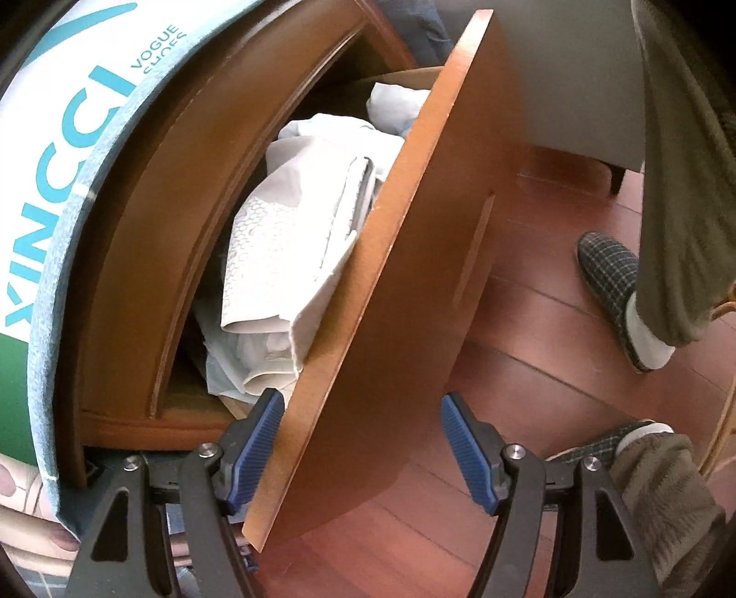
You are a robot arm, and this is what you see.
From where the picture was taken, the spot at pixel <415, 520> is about 39.8 centimeters away.
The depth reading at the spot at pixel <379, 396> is 12.6 centimeters.
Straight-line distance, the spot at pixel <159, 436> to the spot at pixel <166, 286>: 11.3 centimeters.
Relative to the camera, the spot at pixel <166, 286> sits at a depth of 13.9 centimeters.
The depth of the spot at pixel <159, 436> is 15.5 centimeters.
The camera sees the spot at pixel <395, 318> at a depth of 11.2 centimeters.
